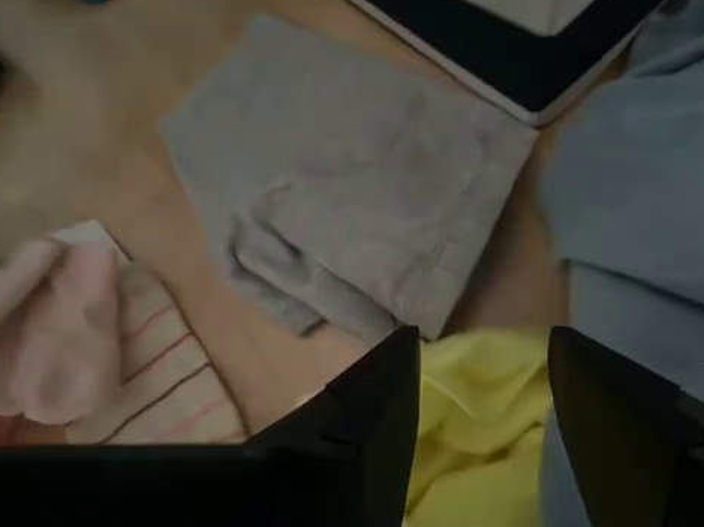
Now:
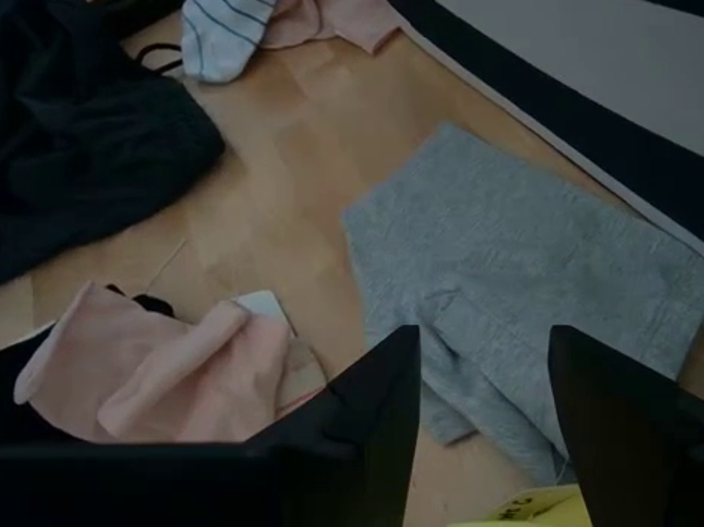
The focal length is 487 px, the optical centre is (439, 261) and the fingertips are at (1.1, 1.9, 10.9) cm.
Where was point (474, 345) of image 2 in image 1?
[309, 236]
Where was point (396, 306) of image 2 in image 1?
[230, 211]
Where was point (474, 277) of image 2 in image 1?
[305, 171]
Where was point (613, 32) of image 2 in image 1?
out of view
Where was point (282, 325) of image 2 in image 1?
[108, 252]
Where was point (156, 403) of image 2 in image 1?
out of view
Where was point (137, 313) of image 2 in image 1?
out of view
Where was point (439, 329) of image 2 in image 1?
[275, 226]
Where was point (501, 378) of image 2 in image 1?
[336, 262]
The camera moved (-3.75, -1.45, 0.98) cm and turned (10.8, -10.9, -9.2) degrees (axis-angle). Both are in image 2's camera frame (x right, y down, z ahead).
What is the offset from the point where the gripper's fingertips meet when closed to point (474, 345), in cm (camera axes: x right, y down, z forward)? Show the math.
In image 1: (309, 236)
Lens distortion: small
Corrected for the turn = (309, 236) rotated by (-10.8, 10.9, 9.2) degrees = (402, 315)
Shift in x = 402 − 474 = -72 px
Pixels from centre = 402 − 439 = -37 px
Depth = (focal length × move right − pixels from centre × move ahead) / shift = (487 × (-3.75) − (-37) × 0.98) / (-72) = (-1826.25 − (-36.26)) / (-72) = -1789.99 / (-72) = 24.9 cm
Right of the camera = (x − centre x) × depth / focal length = (474 − 439) × 24.9 / 487 = 1.8 cm
Down from the camera = (y − centre y) × depth / focal length = (345 − 261) × 24.9 / 487 = 4.3 cm
From the fingertips = (right, down, depth) − fingertips = (1.8, 4.3, 24.9) − (1.1, 1.9, 10.9) = (0.7, 2.4, 14.0) cm
Between the fingers? no
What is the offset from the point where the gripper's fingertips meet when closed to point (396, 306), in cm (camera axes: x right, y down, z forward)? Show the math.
In image 1: (230, 211)
Lens distortion: small
Corrected for the turn = (230, 211) rotated by (-10.8, 10.9, 9.2) degrees = (336, 280)
Shift in x = 336 − 396 = -60 px
Pixels from centre = 336 − 439 = -103 px
Depth = (focal length × move right − pixels from centre × move ahead) / shift = (487 × (-3.75) − (-103) × 0.98) / (-60) = (-1826.25 − (-100.94)) / (-60) = -1725.31 / (-60) = 28.8 cm
Right of the camera = (x − centre x) × depth / focal length = (396 − 439) × 28.8 / 487 = -2.5 cm
Down from the camera = (y − centre y) × depth / focal length = (306 − 261) × 28.8 / 487 = 2.7 cm
From the fingertips = (right, down, depth) − fingertips = (-2.5, 2.7, 28.8) − (1.1, 1.9, 10.9) = (-3.6, 0.8, 17.9) cm
Between the fingers? no
